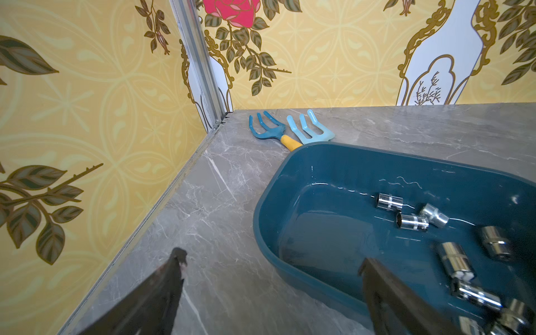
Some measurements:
### Q: lateral offset of the short socket seen at [388, 203] from the end effector's fingertips.
It's 5.7 inches to the right.

### Q: lateral offset of the shiny socket seen at [453, 256] from the end effector's fingertips.
It's 6.9 inches to the right.

### Q: lateral offset of the chrome socket seen at [438, 219] from the end effector's fingertips.
It's 7.4 inches to the right.

